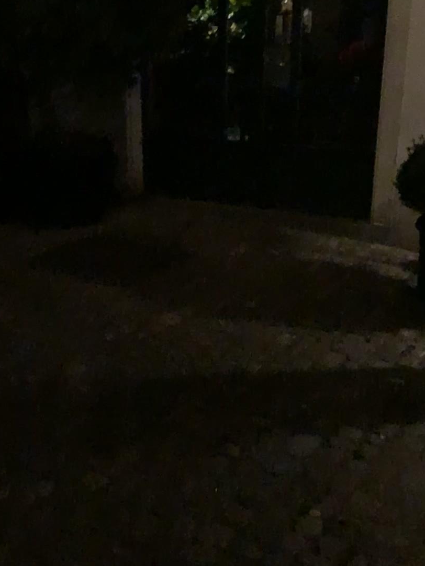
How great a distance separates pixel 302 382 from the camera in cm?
349

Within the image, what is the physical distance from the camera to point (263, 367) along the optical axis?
3626 millimetres

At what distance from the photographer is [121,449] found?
9.52 ft

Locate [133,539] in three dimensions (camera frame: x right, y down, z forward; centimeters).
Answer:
(-23, 74, 240)

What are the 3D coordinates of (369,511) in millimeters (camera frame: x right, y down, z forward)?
(494, 725, 2582)

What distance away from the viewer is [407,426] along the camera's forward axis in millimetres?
3191

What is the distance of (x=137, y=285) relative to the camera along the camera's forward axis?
456 cm

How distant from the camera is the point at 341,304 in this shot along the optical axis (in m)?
4.40

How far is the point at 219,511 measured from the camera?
2556 mm

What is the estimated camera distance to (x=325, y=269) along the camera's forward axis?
4.96m

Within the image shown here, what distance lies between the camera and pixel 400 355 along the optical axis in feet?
12.5
